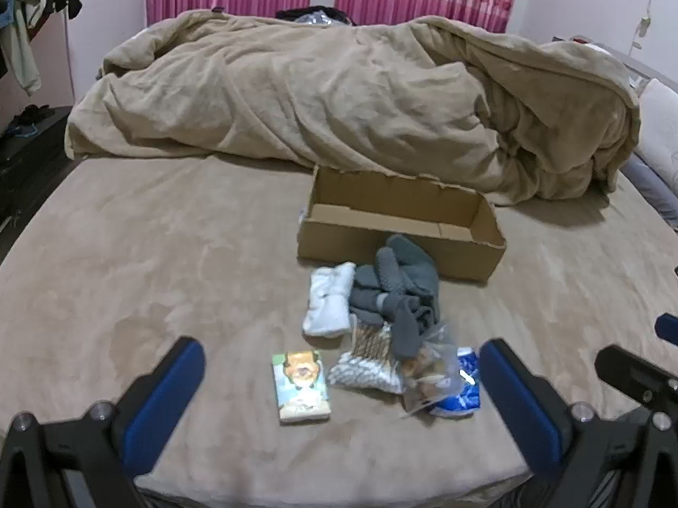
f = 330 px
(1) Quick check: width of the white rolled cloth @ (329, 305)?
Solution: 0.042 metres
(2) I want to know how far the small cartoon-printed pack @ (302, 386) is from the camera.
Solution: 0.276 metres
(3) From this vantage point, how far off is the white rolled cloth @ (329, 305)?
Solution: 0.320 metres
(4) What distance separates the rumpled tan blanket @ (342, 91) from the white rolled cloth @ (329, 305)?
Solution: 0.364 metres
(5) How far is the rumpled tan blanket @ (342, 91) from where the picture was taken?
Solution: 0.500 metres
